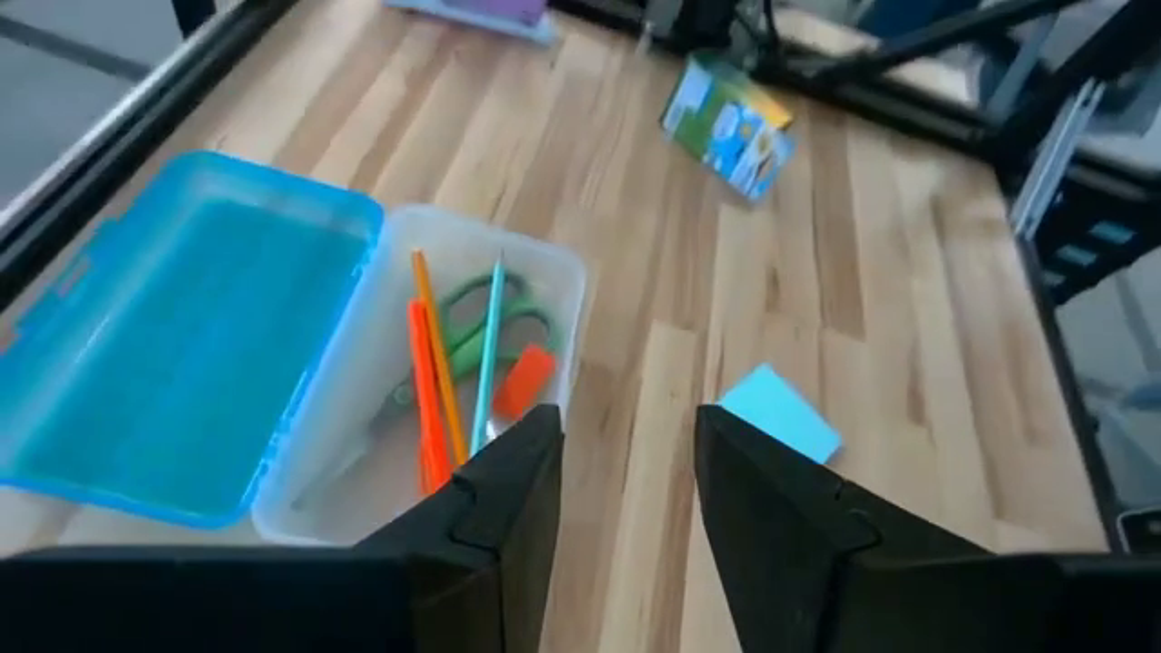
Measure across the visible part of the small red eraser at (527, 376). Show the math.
Real span ~ 5.0 cm
Endpoints: (501, 418), (545, 349)
Span in pixels = sqrt((545 - 501)**2 + (418 - 349)**2) = 82 px
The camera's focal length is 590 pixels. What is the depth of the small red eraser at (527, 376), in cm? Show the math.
Distance = focal length * real span / span in pixels = 590 * 5.0 / 82 = 36.0 cm
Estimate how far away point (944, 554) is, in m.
0.058
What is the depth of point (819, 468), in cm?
7.8
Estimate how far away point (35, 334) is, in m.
0.311
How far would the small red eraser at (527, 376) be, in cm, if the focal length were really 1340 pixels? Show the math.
Distance = focal length * real span / span in pixels = 1340 * 5.0 / 82 = 81.7 cm
